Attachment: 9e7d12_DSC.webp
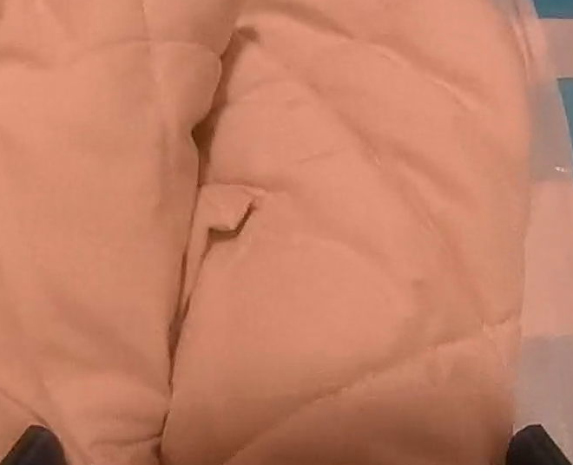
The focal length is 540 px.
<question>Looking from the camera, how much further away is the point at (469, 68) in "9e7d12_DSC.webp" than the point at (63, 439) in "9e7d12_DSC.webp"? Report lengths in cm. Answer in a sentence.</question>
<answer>The additional distance from the camera to the point at (469, 68) in "9e7d12_DSC.webp", beyond the point at (63, 439) in "9e7d12_DSC.webp", is 5.0cm.</answer>
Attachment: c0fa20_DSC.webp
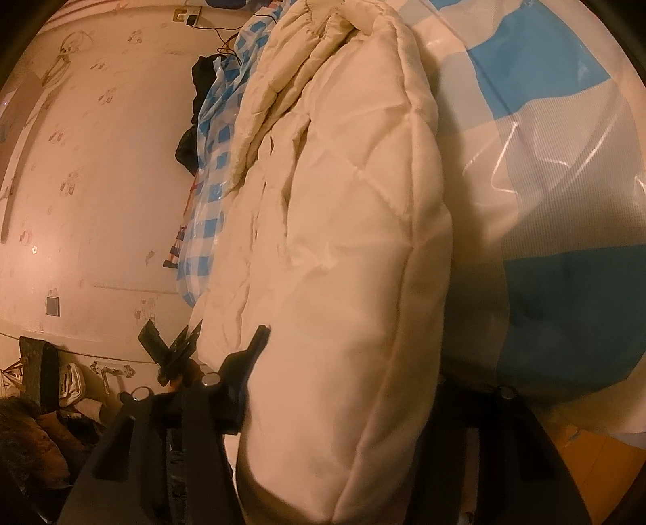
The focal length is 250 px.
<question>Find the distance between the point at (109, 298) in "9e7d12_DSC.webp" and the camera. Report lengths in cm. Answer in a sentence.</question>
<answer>Looking through the camera, the point at (109, 298) in "9e7d12_DSC.webp" is about 11.4cm away.</answer>
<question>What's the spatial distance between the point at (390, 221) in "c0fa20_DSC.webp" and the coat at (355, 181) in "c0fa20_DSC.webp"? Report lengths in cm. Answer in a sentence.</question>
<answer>The Euclidean distance from the point at (390, 221) in "c0fa20_DSC.webp" to the coat at (355, 181) in "c0fa20_DSC.webp" measures 2.6cm.</answer>
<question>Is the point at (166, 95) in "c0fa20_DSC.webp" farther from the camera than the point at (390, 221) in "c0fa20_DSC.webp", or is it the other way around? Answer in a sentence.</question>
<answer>Of the point at (166, 95) in "c0fa20_DSC.webp" and the point at (390, 221) in "c0fa20_DSC.webp", the one with the larger depth is the point at (166, 95) in "c0fa20_DSC.webp".</answer>
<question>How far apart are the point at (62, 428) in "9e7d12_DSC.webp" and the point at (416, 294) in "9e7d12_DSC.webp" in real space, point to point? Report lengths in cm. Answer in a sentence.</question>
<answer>Measured in 3D, the distance from the point at (62, 428) in "9e7d12_DSC.webp" to the point at (416, 294) in "9e7d12_DSC.webp" is 8.3cm.</answer>
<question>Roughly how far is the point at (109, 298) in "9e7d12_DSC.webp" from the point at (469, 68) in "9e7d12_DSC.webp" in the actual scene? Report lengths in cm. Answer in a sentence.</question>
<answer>The distance of the point at (109, 298) in "9e7d12_DSC.webp" from the point at (469, 68) in "9e7d12_DSC.webp" is about 12.1cm.</answer>
